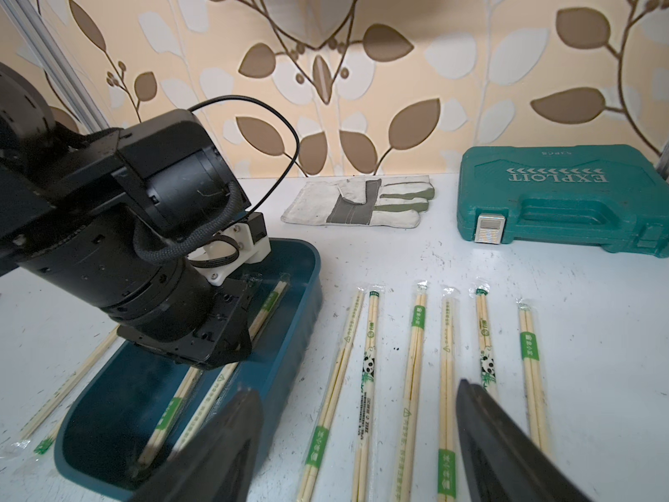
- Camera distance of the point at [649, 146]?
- 423 millimeters
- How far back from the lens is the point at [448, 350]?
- 277 millimeters
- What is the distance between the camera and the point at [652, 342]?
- 244 millimeters
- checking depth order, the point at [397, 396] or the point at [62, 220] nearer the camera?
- the point at [62, 220]
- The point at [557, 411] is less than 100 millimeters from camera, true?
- no
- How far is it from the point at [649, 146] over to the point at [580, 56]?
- 190 millimeters
